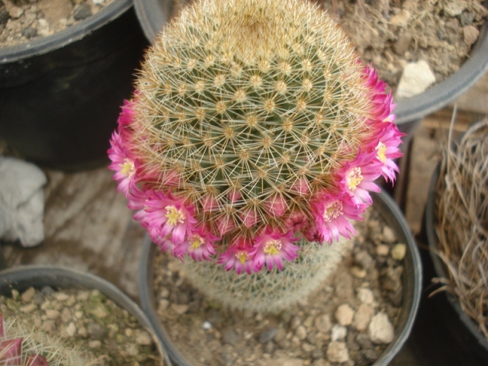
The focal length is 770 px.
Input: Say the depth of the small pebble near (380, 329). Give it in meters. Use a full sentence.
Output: From the viewpoint of this photo, the small pebble near (380, 329) is 0.328 meters away.
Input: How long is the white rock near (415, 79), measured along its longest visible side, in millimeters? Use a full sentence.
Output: The span of the white rock near (415, 79) along its longest direction is 19 millimeters.
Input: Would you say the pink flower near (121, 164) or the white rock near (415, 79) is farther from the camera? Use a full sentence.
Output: Of the two, the pink flower near (121, 164) and the white rock near (415, 79), the farther is the white rock.
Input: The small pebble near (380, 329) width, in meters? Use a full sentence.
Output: The width of the small pebble near (380, 329) is 0.013 meters.
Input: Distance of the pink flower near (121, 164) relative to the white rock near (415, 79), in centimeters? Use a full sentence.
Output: Going straight from the white rock near (415, 79) to the pink flower near (121, 164) covers 14.0 centimeters.
